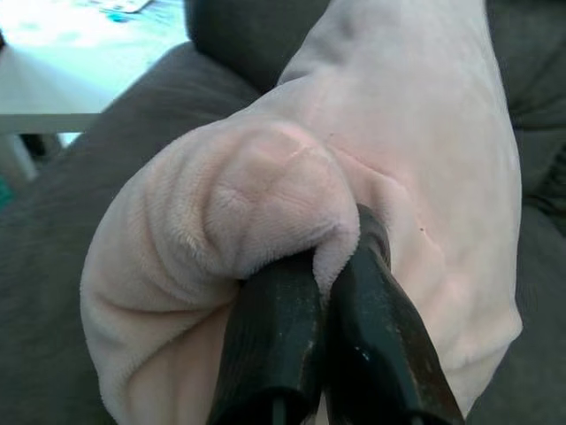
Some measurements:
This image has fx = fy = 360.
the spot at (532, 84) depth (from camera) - 553 mm.
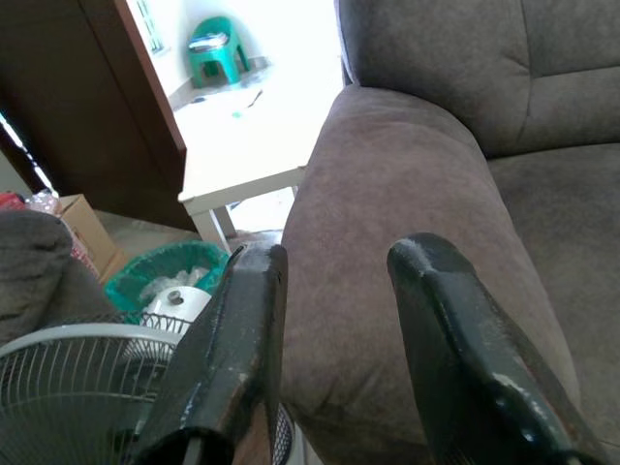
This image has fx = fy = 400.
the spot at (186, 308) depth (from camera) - 528 mm.
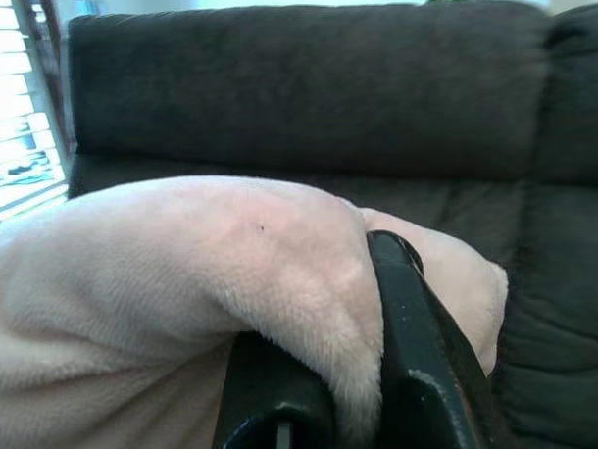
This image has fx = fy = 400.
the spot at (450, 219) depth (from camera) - 510 mm.
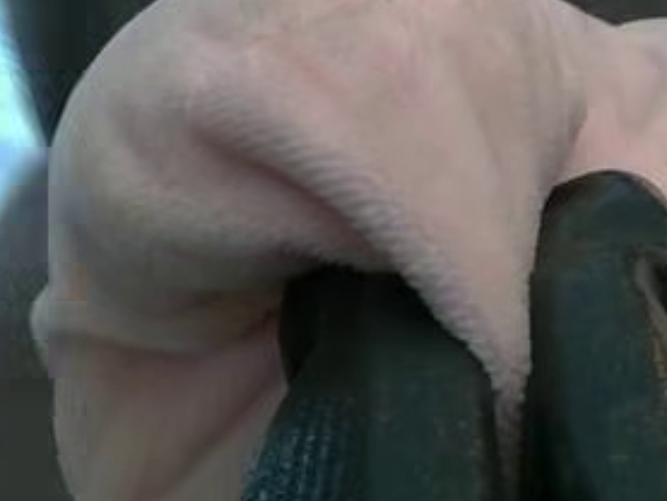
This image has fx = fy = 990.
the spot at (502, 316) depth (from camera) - 66 mm.
